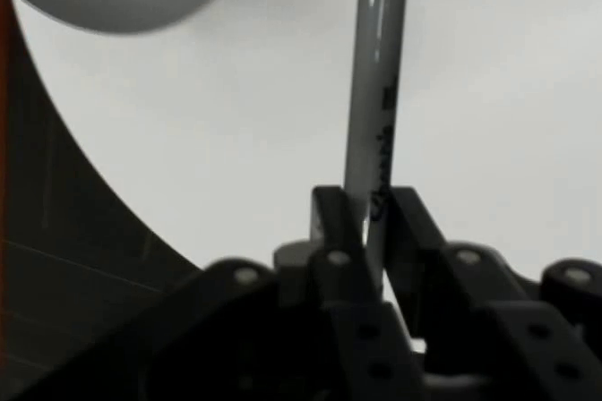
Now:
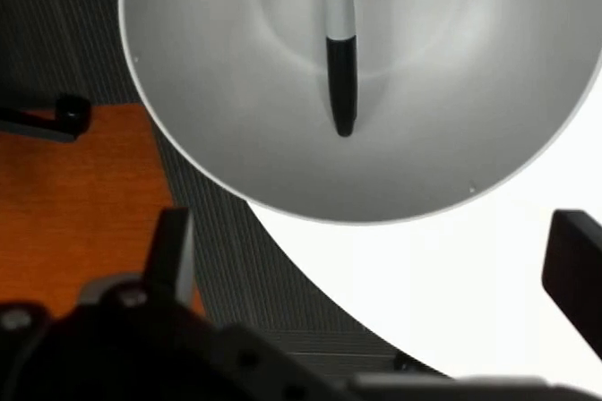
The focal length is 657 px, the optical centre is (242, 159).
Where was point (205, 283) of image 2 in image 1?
[9, 169]
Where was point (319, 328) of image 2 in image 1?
[101, 245]
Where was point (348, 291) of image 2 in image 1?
[84, 134]
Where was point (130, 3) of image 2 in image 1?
out of view
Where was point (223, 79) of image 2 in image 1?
out of view
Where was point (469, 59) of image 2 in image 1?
out of view
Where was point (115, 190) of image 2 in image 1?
out of view
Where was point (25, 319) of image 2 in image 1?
on the gripper
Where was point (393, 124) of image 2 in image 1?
out of view
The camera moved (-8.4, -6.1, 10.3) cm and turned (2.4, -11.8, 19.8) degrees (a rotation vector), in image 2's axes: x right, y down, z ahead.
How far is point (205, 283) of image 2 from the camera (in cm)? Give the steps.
Match in image 1: (9, 169)
Lens distortion: small
Without the rotation = (9, 169) rotated by (-2.4, 11.8, -19.8) degrees = (171, 247)
Parallax in y = 247 - 283 = -36 px
Pixels from centre = 247 - 159 = 88 px
Depth = (focal length * move down - pixels from centre * move ahead) / parallax = (657 * (-6.1) - 88 * 10.3) / (-36) = (-4007.7 - 906.4) / (-36) = -4914.1 / (-36) = 136.5 cm
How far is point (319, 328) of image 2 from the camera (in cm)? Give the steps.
Match in image 1: (101, 245)
Lens distortion: small
Without the rotation = (101, 245) rotated by (-2.4, 11.8, -19.8) degrees = (277, 290)
Parallax in x = 277 - 319 = -42 px
Pixels from centre = 277 - 242 = 35 px
Depth = (focal length * move right - pixels from centre * move ahead) / parallax = (657 * (-8.4) - 35 * 10.3) / (-42) = (-5518.8 - 360.5) / (-42) = -5879.3 / (-42) = 140.0 cm
